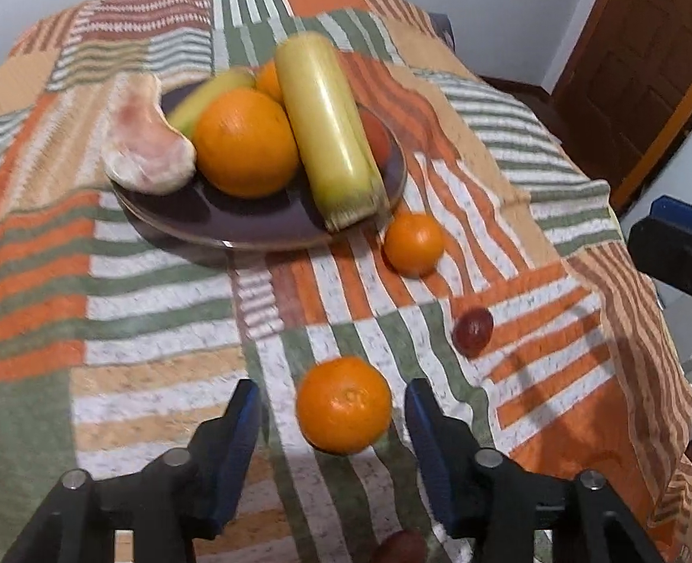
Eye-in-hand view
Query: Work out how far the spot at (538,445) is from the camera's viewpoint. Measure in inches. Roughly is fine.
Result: about 6 inches
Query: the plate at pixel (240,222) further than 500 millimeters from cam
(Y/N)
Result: N
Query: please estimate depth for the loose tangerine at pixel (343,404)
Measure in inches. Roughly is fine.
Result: about 5 inches
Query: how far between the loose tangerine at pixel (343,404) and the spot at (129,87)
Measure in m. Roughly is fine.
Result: about 0.21 meters
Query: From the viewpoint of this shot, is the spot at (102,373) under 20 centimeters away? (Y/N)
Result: Y
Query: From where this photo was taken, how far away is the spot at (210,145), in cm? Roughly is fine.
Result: about 16 centimeters
